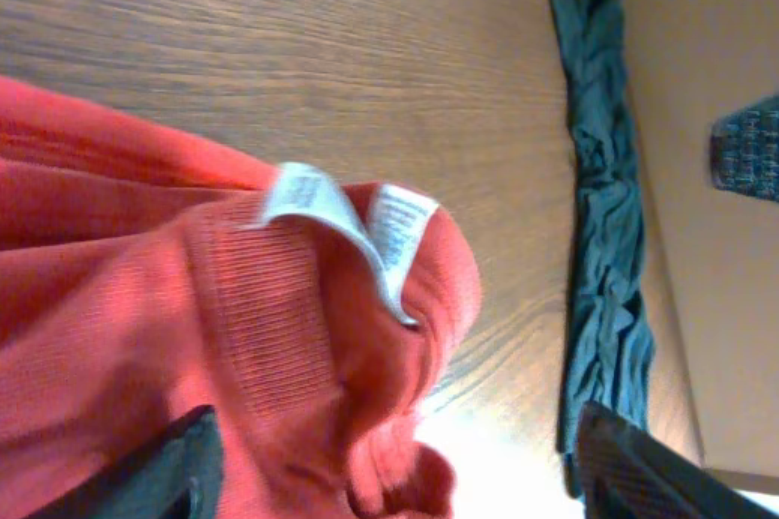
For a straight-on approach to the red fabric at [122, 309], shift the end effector 5.8 centimeters to the left and 1.7 centimeters up.
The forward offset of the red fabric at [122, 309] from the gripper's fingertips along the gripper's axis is 1.6 centimeters.
